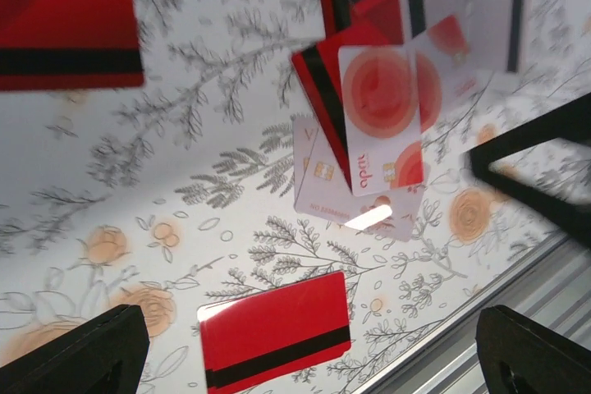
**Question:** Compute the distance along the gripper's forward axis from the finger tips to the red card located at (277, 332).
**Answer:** 8.2 cm

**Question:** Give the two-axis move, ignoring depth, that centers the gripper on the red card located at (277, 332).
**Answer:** 2.0 cm left, then 8.7 cm down

